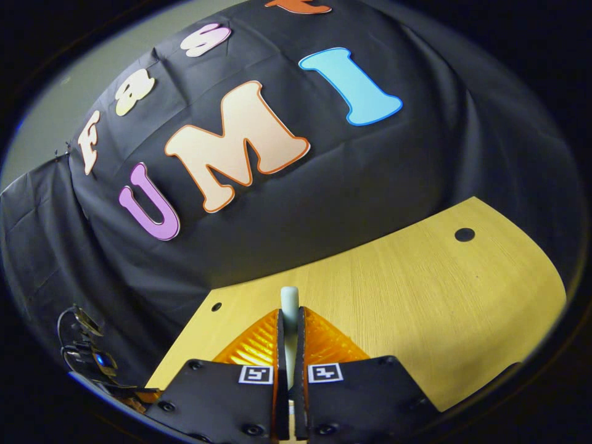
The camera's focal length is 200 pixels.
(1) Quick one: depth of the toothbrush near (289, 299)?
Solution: 13 cm
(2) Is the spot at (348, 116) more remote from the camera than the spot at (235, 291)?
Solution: no
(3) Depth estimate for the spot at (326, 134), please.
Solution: 45 cm
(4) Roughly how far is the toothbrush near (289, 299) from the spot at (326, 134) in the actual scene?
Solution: 45 cm
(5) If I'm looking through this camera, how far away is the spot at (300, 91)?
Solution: 41 cm
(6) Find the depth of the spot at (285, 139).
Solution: 47 cm
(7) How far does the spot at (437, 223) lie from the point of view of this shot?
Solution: 45 cm
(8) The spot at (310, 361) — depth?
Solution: 7 cm
